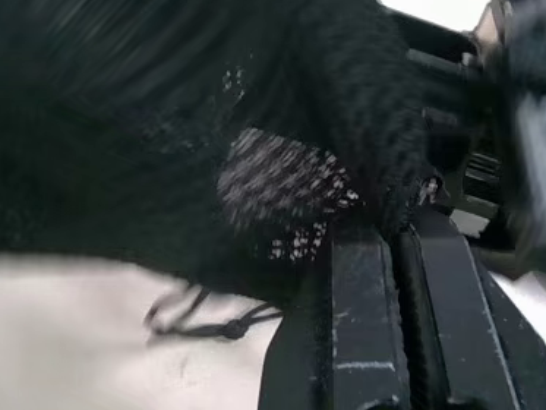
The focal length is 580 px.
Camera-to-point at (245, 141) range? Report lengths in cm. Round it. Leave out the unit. 10
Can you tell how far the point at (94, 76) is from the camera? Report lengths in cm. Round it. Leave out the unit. 9
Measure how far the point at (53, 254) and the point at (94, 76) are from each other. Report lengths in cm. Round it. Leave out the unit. 3
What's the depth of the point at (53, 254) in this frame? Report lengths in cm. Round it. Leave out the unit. 11
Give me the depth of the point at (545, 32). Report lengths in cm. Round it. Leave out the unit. 10
